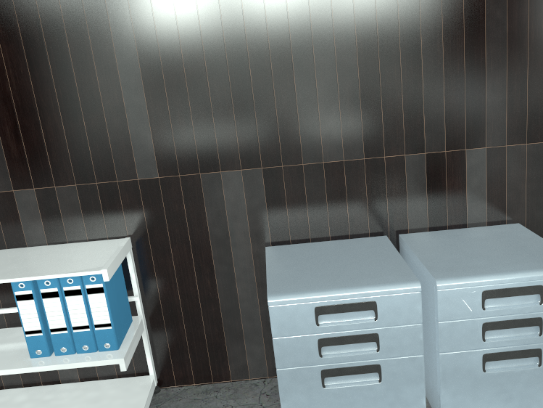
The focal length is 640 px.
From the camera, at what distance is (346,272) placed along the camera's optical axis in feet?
6.82

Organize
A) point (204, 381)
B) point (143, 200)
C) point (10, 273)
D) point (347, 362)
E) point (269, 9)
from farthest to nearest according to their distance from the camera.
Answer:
point (204, 381) > point (143, 200) > point (269, 9) > point (10, 273) > point (347, 362)

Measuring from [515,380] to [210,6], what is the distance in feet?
5.31

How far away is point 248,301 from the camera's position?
8.37 feet

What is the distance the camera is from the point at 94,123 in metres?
2.35

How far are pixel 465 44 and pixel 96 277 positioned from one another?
153cm

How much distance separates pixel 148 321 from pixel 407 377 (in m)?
1.08

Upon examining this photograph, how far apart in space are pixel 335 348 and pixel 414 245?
1.71 ft

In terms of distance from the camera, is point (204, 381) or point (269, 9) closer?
point (269, 9)

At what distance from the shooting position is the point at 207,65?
2.32 meters

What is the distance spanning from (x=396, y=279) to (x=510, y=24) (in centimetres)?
105

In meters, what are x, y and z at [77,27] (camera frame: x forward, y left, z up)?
(2.28, 0.67, 0.61)

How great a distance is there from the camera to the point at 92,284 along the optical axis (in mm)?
2159

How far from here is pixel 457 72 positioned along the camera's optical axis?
2.34m

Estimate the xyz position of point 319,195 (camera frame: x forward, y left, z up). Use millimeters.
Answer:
(2436, -182, 31)

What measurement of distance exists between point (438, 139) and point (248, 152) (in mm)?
711

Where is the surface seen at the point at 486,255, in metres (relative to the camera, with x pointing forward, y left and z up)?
(2.11, -0.71, -0.17)

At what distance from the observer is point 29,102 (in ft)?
7.65

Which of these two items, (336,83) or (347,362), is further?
(336,83)

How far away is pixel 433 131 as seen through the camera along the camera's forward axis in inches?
93.8

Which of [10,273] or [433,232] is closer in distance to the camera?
[10,273]

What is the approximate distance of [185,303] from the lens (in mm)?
2547

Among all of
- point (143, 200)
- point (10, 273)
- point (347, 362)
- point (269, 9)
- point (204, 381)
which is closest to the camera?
point (347, 362)
